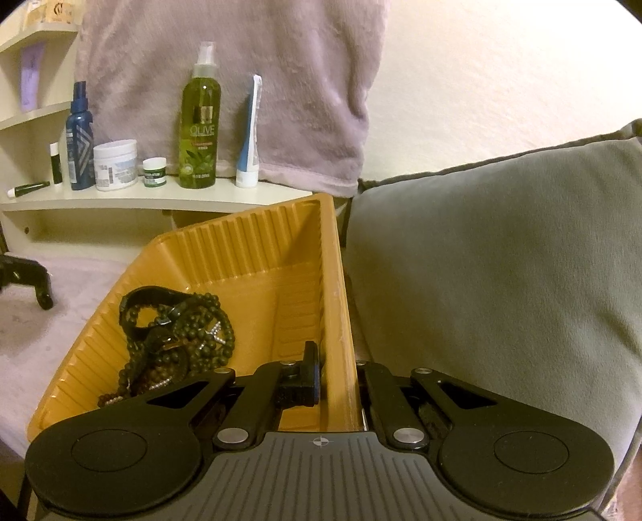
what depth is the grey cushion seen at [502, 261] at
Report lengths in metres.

0.162 metres

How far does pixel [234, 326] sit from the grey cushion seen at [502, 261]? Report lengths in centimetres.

20.2 centimetres

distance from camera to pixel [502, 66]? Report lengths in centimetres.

32.3 centimetres

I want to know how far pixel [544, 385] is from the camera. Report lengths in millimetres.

125 millimetres

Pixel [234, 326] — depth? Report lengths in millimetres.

231 millimetres

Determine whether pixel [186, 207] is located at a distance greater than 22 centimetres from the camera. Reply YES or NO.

YES

